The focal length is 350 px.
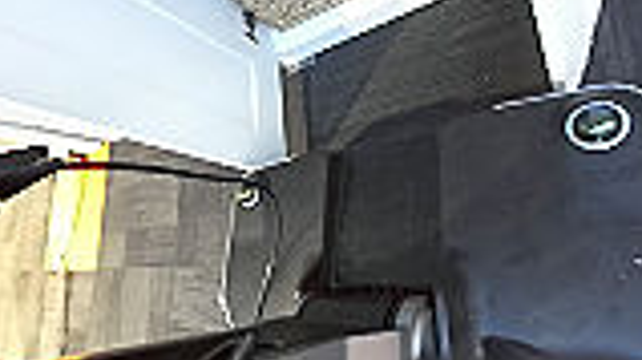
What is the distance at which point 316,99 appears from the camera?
101.0 cm

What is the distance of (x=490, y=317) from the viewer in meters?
0.407

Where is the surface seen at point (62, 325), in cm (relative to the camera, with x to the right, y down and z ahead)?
(-116.1, 65.4, 154.7)

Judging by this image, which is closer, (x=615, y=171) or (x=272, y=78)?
(x=615, y=171)

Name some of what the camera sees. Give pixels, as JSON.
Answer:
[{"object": "white door panel", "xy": [115, 78]}, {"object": "black cable", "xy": [147, 167]}]

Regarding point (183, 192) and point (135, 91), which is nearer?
point (135, 91)

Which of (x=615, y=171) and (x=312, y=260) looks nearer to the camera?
(x=615, y=171)

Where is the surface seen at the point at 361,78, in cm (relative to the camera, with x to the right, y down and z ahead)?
(10.6, -26.5, 93.1)

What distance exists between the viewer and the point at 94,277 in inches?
57.20

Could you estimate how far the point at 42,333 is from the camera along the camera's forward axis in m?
1.655

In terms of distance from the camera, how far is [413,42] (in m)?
0.859

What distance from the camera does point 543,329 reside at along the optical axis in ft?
1.237

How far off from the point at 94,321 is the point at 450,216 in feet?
4.922

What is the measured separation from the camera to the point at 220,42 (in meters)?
0.850

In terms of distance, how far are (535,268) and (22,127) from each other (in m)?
1.720

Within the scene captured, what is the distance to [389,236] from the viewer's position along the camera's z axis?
542mm

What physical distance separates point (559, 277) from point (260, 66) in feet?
2.661

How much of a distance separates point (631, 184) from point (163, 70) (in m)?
0.772
